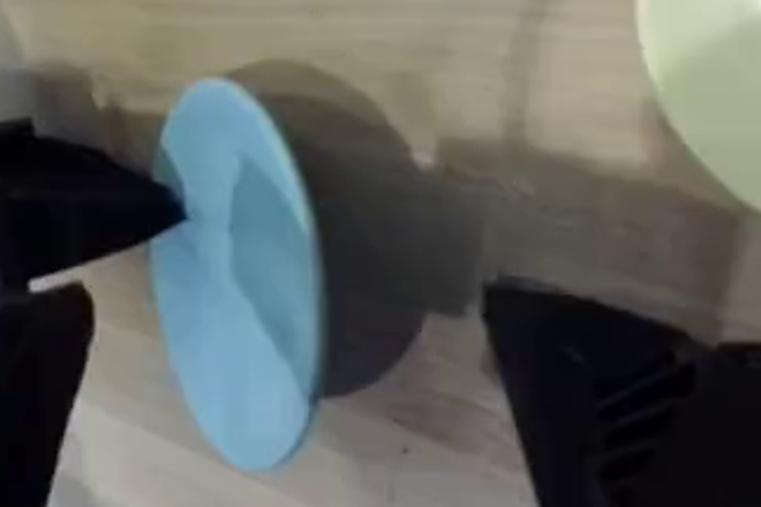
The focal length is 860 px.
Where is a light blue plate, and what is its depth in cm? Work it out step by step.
Position in the image: (236, 262)
Opposite edges: (213, 82), (261, 468)
Size in the image = √((261 - 213)² + (468 - 82)²) = 389 px
Actual size ≈ 11.0 cm
Distance from the camera = focal length × actual size / size in the image = 860 × 11.0 / 389 = 24.3 cm
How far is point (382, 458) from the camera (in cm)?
28.1
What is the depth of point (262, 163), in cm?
22.9
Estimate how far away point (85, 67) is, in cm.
29.9
